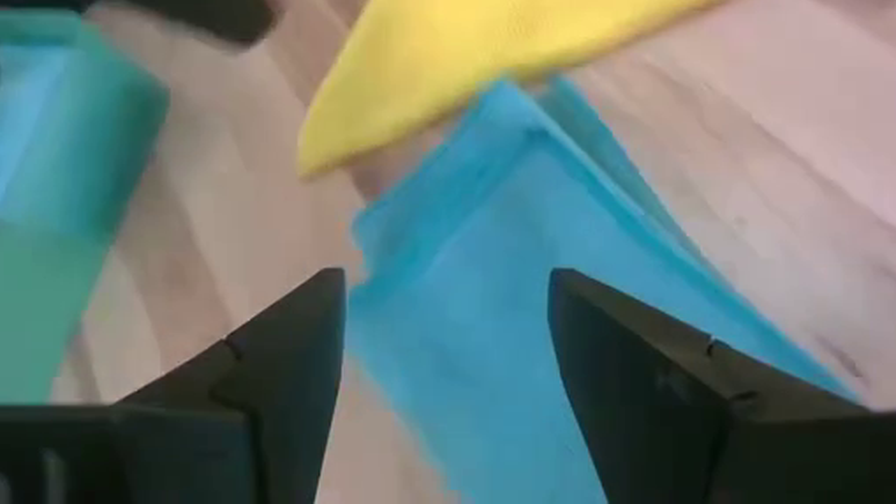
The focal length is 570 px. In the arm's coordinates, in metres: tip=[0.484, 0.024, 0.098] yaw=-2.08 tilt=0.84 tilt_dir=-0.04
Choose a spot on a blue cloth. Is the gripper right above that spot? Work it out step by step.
Blue cloth: at (525, 201)
Spot straight below the gripper: (561, 343)
Offset right in the picture ≈ -0.001 m
Offset up in the picture ≈ 0.042 m
Picture right, in the arm's axes = (cos(yaw), sin(yaw)) = (cos(-2.08), sin(-2.08)) = (-0.487, -0.873)
Picture up, in the arm's axes = (-sin(yaw), cos(yaw)) = (0.873, -0.487)
Move = offset right × picture right + offset up × picture up = -0.001 × (-0.487, -0.873) + 0.042 × (0.873, -0.487) = (0.037, -0.020) m
Target = tip + move = (0.484, 0.024) + (0.037, -0.020) = (0.521, 0.004) m
Length of the move = √(0.037² + (-0.020)²) = 0.042 m
Lined up (within 0.02 m)? 0.042 ≥ 0.02, so no
